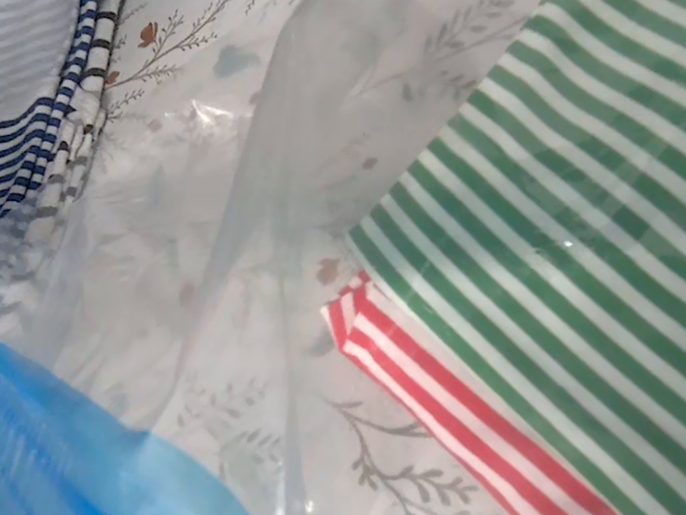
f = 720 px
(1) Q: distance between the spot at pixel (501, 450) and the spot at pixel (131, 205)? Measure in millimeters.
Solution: 246 millimeters
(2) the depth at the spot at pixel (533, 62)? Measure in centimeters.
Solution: 24.9 centimeters
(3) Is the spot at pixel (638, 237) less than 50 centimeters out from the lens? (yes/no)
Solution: yes
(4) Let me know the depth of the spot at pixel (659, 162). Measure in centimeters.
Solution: 21.0 centimeters
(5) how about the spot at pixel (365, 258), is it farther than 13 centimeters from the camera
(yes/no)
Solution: yes
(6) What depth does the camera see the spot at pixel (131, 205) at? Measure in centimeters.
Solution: 38.2 centimeters
